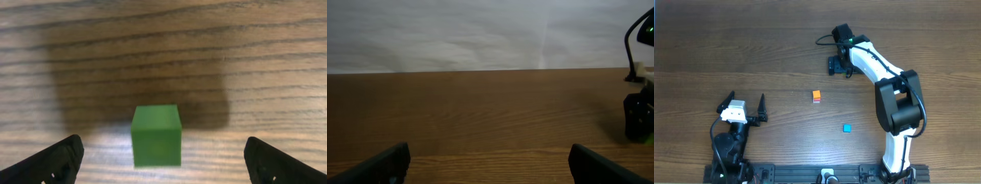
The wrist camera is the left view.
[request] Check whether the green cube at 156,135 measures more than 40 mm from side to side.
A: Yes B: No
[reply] B
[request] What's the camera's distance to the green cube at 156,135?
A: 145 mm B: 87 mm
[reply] B
